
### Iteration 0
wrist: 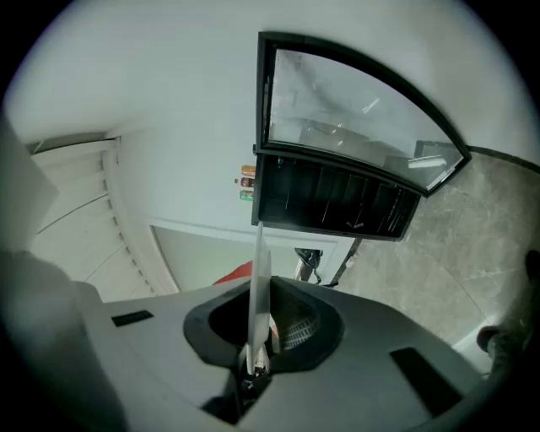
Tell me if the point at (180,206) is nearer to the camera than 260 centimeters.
yes
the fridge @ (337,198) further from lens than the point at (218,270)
no
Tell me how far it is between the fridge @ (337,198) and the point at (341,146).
50.6 centimeters

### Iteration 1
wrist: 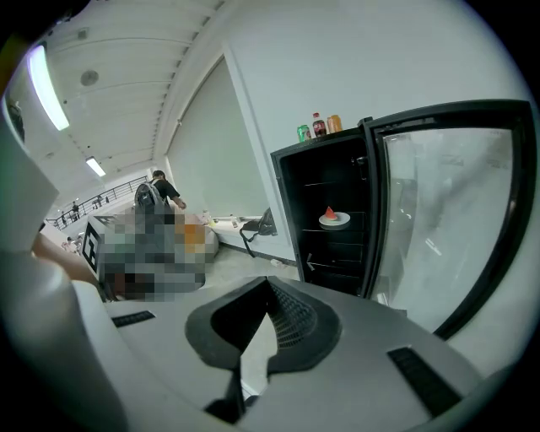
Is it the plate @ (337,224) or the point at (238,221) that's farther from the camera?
the point at (238,221)
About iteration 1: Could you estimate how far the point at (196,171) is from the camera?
197.1 centimeters
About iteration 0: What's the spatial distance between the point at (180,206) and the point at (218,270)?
98.5 centimeters
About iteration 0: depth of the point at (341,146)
45.2 centimeters
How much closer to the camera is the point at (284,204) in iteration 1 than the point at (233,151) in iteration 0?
20.9 centimeters
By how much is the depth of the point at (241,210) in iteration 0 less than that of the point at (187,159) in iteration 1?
103.9 centimeters
